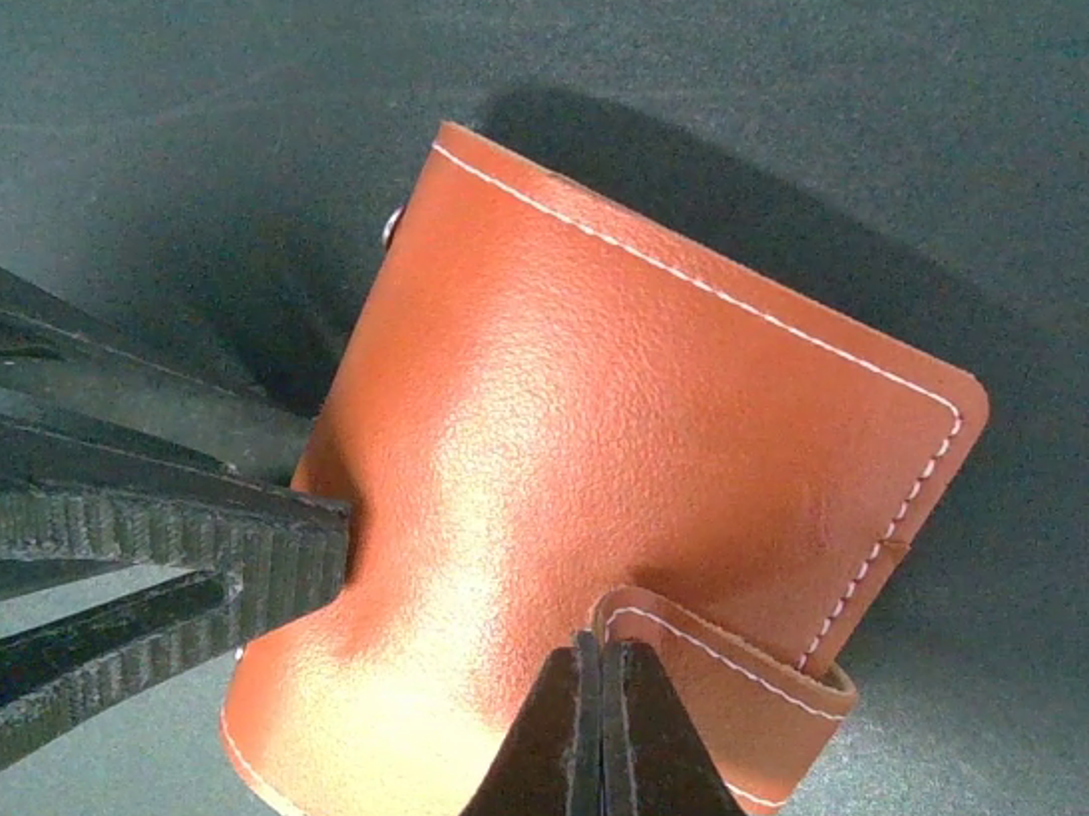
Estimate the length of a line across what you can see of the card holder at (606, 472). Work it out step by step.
Physical size ≈ 8.3 cm
Opposite edges: (307, 448), (850, 706)
Size in the image = √((850 − 307)² + (706 − 448)²) = 601 px
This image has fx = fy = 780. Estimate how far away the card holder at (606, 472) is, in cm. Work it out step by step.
Distance = focal length × physical size / size in the image = 780 × 8.3 / 601 = 10.8 cm
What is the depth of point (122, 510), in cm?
8.6
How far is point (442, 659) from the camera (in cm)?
11.0
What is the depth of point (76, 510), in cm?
8.3
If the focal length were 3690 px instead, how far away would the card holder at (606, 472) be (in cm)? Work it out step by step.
Distance = focal length × physical size / size in the image = 3690 × 8.3 / 601 = 51.0 cm
